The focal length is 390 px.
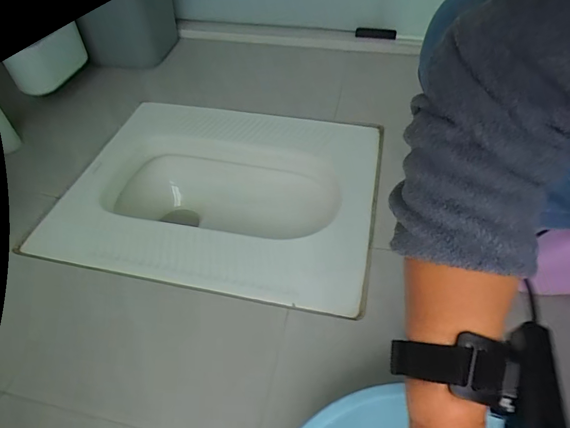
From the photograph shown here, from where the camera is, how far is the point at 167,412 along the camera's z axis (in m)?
0.438

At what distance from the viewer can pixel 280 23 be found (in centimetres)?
99.7

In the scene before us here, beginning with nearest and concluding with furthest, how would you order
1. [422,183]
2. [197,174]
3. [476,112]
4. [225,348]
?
1. [476,112]
2. [422,183]
3. [225,348]
4. [197,174]

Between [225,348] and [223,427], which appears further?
[225,348]

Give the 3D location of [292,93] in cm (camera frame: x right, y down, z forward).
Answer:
(2.1, -31.5, 102.4)

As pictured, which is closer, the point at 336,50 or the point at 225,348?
the point at 225,348

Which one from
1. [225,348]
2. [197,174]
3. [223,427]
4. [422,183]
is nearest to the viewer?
[422,183]

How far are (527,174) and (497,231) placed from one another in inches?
1.52

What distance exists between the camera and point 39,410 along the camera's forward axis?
0.444m

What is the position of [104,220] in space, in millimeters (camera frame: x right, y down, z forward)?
(-294, 10, 637)

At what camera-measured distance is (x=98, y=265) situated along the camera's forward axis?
585 millimetres

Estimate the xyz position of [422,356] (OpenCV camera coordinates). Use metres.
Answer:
(0.082, 0.085, 0.233)

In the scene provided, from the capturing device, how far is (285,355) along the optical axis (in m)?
0.473

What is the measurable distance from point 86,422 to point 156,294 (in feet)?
0.550

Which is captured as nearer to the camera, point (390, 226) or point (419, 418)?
point (419, 418)

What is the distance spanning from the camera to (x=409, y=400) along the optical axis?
0.235 metres

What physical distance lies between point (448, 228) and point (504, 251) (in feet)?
0.107

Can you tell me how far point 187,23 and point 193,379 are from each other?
955 millimetres

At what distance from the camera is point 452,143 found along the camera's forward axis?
9.14 inches

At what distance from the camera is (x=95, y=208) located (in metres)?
0.664

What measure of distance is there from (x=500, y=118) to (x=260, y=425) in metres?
0.380

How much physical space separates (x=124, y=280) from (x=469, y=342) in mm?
479

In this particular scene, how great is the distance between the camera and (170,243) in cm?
60.2
